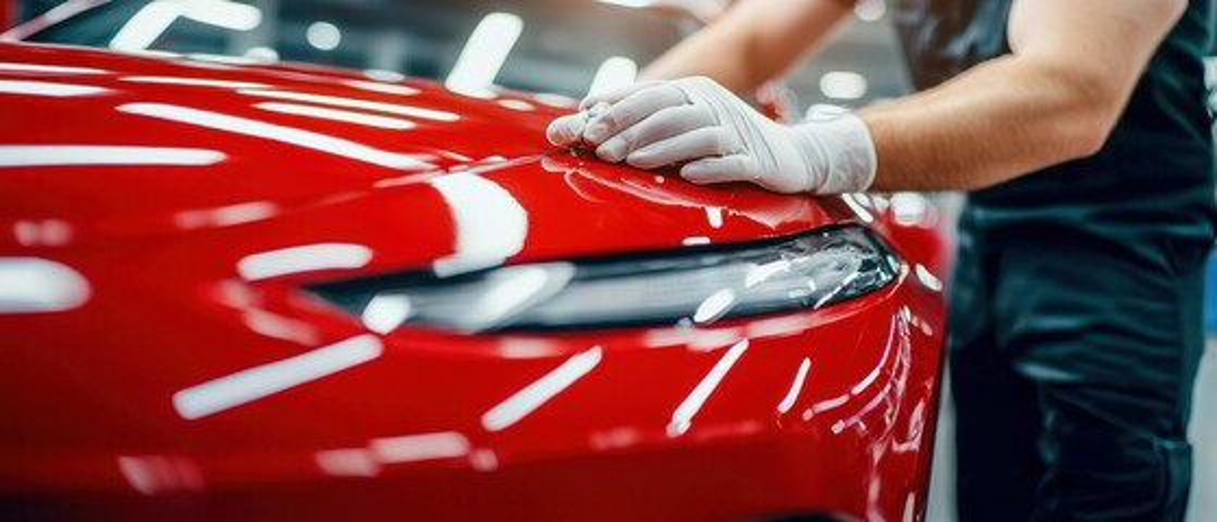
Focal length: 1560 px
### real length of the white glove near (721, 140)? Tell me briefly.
0.258 m end to end.

